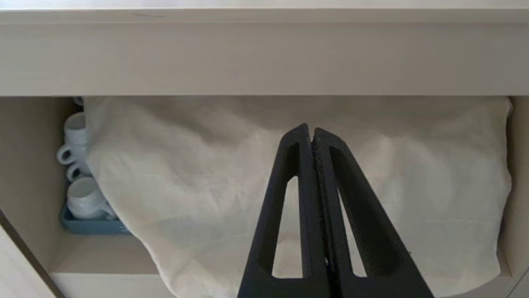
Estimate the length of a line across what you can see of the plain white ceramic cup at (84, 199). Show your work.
Actual size ≈ 8.1 cm
Edges: (73, 181), (96, 218)
Apparent size = √((96 - 73)² + (218 - 181)²) = 44 px
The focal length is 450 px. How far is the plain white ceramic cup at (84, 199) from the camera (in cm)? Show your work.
Distance = focal length × actual size / apparent size = 450 × 8.1 / 44 = 82.8 cm
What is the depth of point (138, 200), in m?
0.761
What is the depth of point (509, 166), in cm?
76.7
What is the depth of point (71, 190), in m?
0.811
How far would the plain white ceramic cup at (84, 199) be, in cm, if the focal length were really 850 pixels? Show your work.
Distance = focal length × actual size / apparent size = 850 × 8.1 / 44 = 156.5 cm
